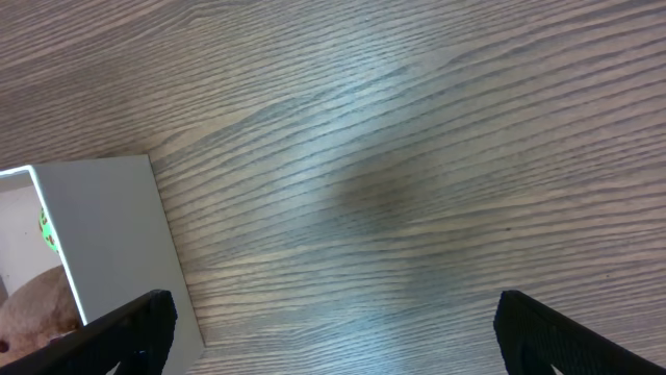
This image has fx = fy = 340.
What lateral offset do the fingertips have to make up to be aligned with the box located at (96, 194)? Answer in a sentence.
The lateral shift required before the jaws line up with the box located at (96, 194) is 0.158 m to the left.
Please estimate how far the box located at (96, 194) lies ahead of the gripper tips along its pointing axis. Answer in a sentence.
The box located at (96, 194) lies ahead of the gripper tips, along the gripper axis, by 0.130 m.
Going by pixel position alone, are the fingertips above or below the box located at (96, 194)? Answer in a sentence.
The fingertips appear below the box located at (96, 194) in the image.
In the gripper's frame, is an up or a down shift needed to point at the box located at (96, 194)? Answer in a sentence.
In the gripper's own frame, pointing straight at the box located at (96, 194) requires the gripper to move down.
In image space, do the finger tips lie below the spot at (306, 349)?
No.
